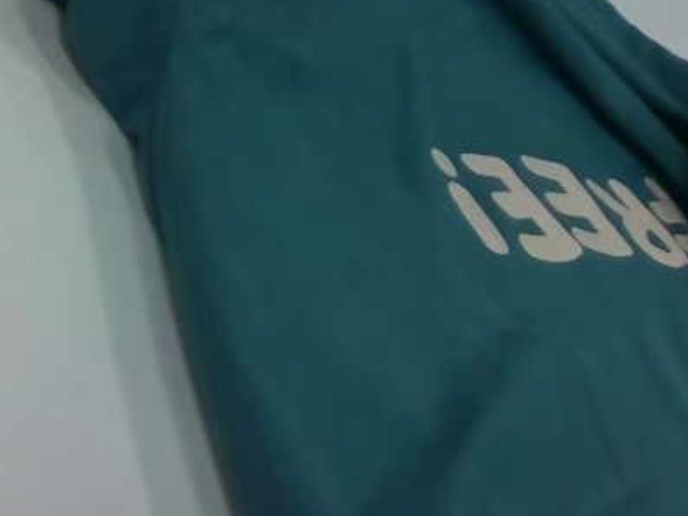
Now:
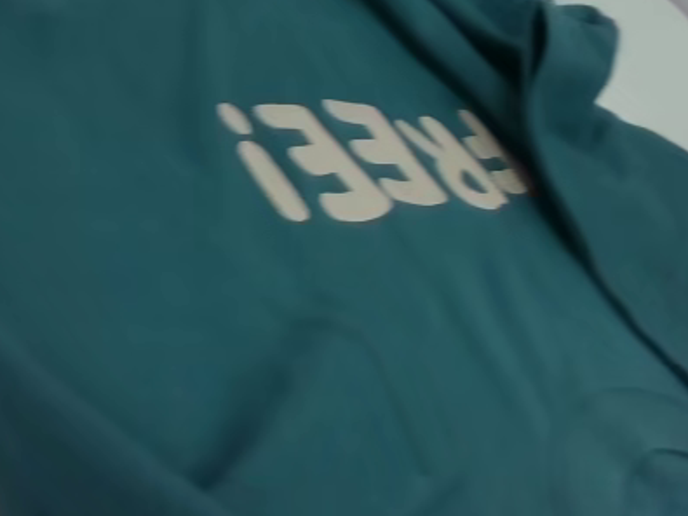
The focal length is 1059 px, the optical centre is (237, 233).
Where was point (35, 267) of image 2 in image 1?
[293, 260]
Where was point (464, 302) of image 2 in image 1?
[649, 343]
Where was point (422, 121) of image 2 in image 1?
[610, 183]
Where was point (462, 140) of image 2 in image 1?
[647, 204]
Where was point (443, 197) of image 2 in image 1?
[629, 251]
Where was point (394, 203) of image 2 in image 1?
[584, 250]
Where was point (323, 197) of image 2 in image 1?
[521, 237]
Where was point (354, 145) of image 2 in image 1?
[548, 197]
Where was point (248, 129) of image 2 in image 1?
[454, 173]
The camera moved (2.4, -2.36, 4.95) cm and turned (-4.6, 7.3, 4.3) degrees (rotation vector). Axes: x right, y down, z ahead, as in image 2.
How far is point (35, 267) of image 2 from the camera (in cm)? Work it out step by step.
In image 1: (293, 260)
Lens distortion: small
Without the rotation = (293, 260) rotated by (4.6, -7.3, -4.3) degrees = (157, 176)
Shift in x = 157 - 35 = 122 px
Pixels from centre = 157 - 237 = -80 px
Depth = (focal length × move right - pixels from centre × move ahead) / shift = (1059 × 2.4 - (-80) × 4.95) / 122 = (2541.6 - (-396)) / 122 = 2937.6 / 122 = 24.1 cm
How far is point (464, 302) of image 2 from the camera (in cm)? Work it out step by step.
In image 1: (649, 343)
Lens distortion: small
Without the rotation = (649, 343) rotated by (4.6, -7.3, -4.3) degrees = (503, 230)
Shift in y = 230 - 302 = -72 px
Pixels from centre = 230 - 233 = -3 px
Depth = (focal length × move down - pixels from centre × move ahead) / shift = (1059 × (-2.36) - (-3) × 4.95) / (-72) = (-2499.24 - (-14.85)) / (-72) = -2484.39 / (-72) = 34.5 cm
